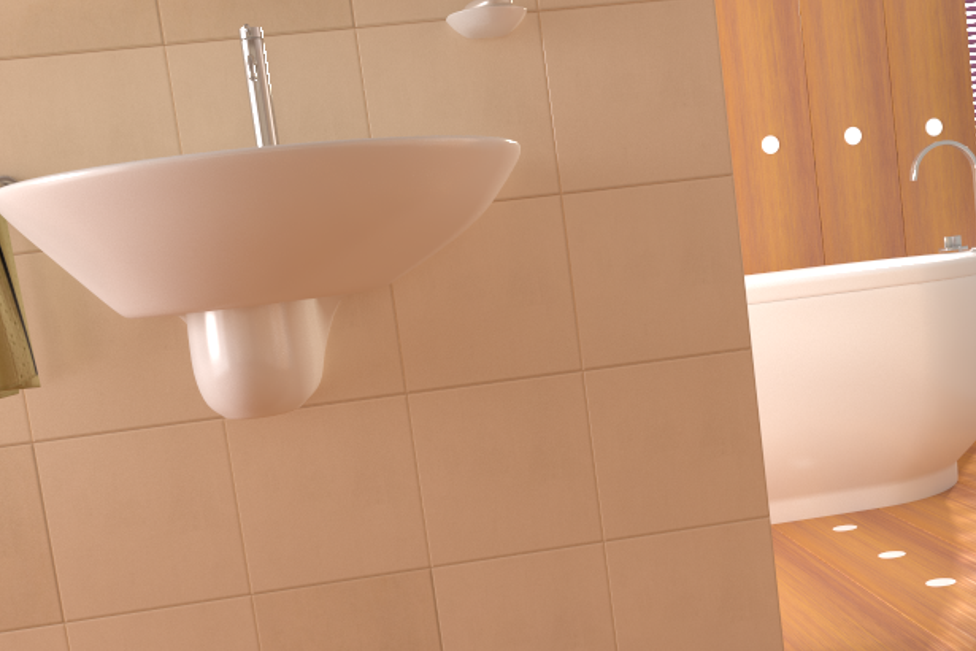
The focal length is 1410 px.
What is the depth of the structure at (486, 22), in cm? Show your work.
Opposite edges: (446, 21), (525, 15)
Real size ≈ 11.4 cm
Size in the image = sqrt((525 - 446)^2 + (21 - 15)^2) = 79 px
Distance = focal length * real size / size in the image = 1410 * 11.4 / 79 = 203.5 cm
